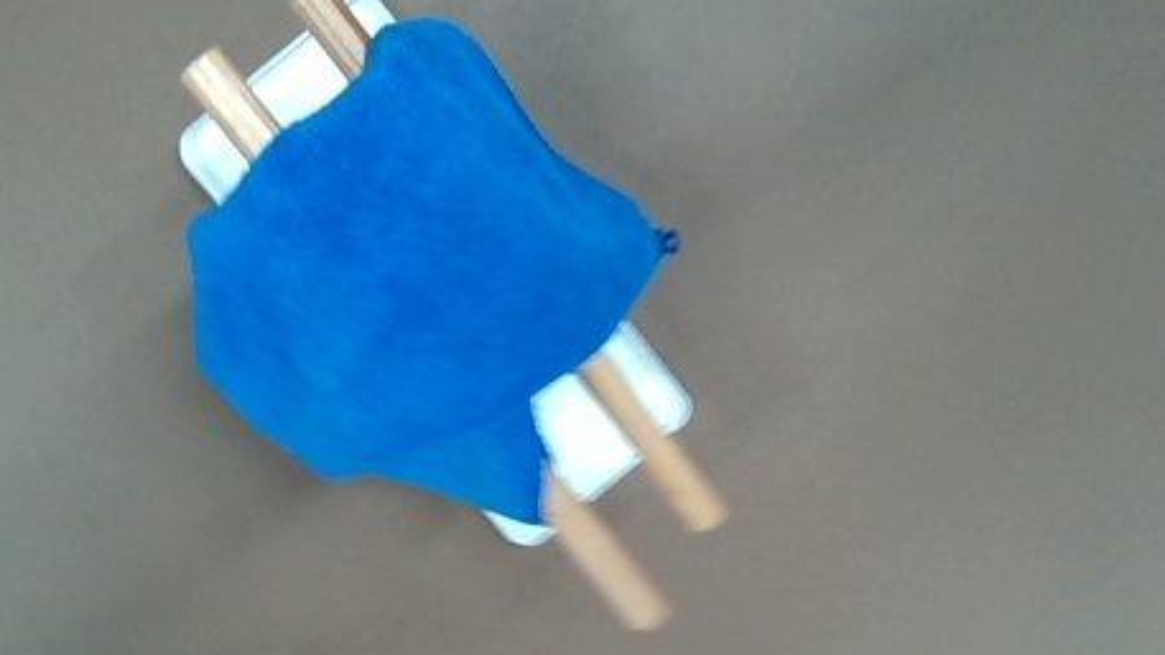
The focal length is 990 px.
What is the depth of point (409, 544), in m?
0.47
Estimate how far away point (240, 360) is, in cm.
29.2
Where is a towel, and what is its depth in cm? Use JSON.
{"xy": [409, 266], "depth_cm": 28.7}
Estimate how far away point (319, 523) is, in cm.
45.8
